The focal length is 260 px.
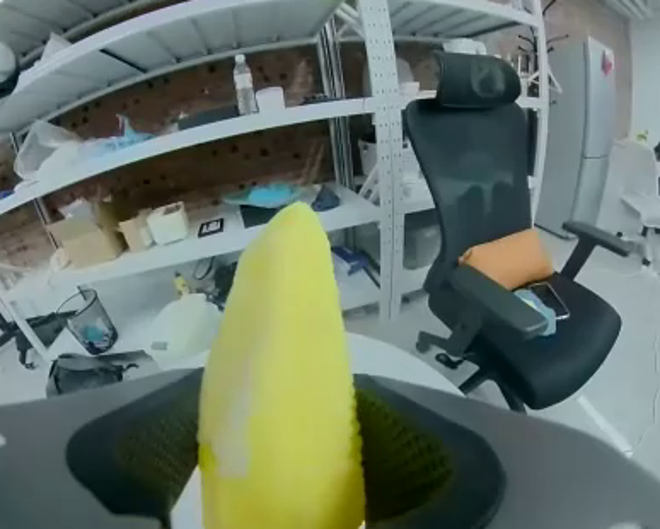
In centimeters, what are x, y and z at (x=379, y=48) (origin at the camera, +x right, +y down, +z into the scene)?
(19.8, -72.2, 71.5)

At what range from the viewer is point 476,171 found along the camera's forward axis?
708 millimetres

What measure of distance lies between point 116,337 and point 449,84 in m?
1.70

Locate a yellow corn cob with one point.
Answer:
[277, 386]

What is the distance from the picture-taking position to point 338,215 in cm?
100.9

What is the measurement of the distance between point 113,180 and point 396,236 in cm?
156.3

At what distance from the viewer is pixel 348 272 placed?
1.32 metres

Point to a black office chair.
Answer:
[471, 183]

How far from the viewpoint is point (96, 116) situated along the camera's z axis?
92.8cm

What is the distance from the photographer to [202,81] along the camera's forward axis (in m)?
1.06

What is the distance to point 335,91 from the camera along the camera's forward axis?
1.22 m

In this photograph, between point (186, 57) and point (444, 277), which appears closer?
point (444, 277)

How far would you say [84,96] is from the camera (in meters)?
0.80

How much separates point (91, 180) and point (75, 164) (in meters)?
0.55

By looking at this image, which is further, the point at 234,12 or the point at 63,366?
the point at 63,366

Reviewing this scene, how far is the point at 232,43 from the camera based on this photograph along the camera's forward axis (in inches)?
35.43

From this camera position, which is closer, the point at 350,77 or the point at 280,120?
the point at 280,120

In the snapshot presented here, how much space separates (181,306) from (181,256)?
7.86 inches

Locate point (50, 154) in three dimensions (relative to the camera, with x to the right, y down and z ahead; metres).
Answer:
(-1.109, -0.441, 0.604)
